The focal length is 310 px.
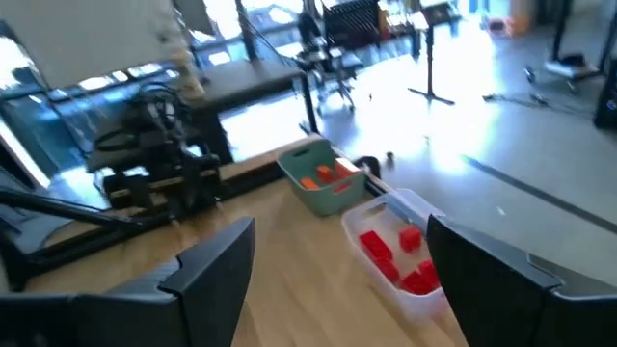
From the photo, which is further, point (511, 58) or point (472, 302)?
point (511, 58)

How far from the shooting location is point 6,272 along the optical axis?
0.62 meters

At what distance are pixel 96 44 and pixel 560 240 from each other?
332.6 cm

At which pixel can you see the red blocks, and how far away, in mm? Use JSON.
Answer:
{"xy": [384, 261], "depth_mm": 495}

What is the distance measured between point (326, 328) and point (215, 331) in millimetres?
412

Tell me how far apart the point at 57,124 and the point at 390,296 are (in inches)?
143.60

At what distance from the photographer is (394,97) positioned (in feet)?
11.26

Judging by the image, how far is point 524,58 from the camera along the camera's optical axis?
374.6 cm

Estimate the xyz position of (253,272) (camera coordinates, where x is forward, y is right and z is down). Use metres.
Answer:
(0.557, -0.109, 0.173)

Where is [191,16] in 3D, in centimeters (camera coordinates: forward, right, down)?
(118.0, -46.8, -60.2)

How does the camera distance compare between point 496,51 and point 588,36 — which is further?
point 496,51

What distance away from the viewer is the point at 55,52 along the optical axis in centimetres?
242.1

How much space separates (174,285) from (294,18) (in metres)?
3.34

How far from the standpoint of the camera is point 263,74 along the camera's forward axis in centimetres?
120.8

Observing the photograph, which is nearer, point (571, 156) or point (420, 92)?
point (571, 156)

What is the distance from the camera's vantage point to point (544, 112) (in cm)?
258.8

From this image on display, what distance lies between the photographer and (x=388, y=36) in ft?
8.22

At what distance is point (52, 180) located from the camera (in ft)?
9.74
